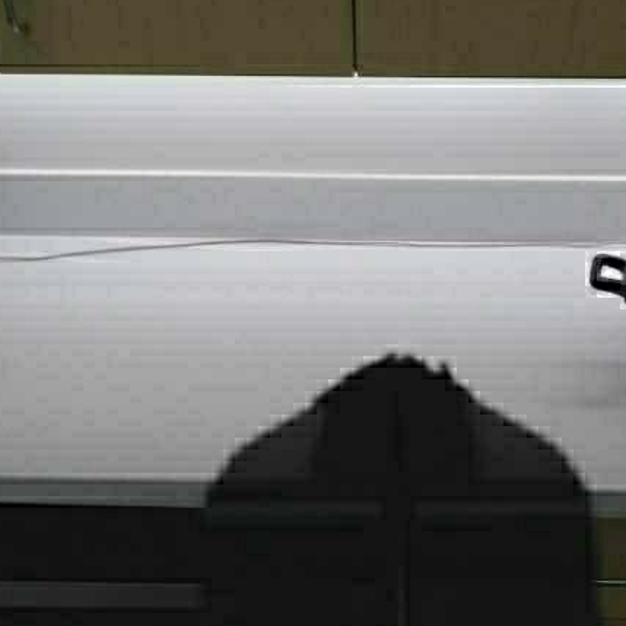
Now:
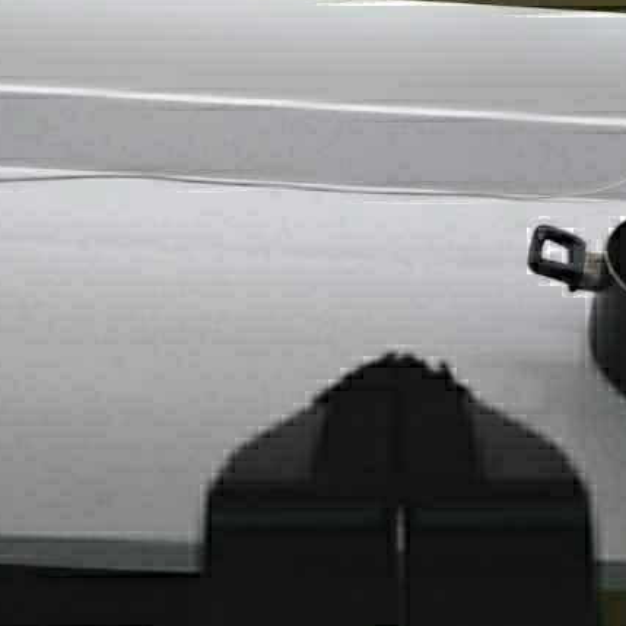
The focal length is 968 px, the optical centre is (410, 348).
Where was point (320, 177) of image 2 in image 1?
[410, 237]
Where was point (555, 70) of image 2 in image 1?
[604, 138]
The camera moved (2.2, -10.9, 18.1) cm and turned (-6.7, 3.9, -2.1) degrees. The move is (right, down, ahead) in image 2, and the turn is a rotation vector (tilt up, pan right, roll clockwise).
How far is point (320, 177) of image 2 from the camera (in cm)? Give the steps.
In image 1: (410, 237)
Lens distortion: small
Corrected for the turn = (410, 237) rotated by (6.7, -3.9, 2.1) degrees = (350, 119)
Shift in y = 119 - 177 = -58 px
Pixels from centre = 119 - 348 = -229 px
Depth = (focal length * move down - pixels from centre * move ahead) / shift = (968 * (-10.9) - (-229) * 18.1) / (-58) = (-10551.2 - (-4144.9)) / (-58) = -6406.3 / (-58) = 110.5 cm
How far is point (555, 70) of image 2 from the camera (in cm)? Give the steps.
In image 1: (604, 138)
Lens distortion: small
Corrected for the turn = (604, 138) rotated by (6.7, -3.9, 2.1) degrees = (551, 25)
Shift in y = 25 - 70 = -45 px
Pixels from centre = 25 - 348 = -323 px
Depth = (focal length * move down - pixels from centre * move ahead) / shift = (968 * (-10.9) - (-323) * 18.1) / (-45) = (-10551.2 - (-5846.3)) / (-45) = -4704.9 / (-45) = 104.6 cm
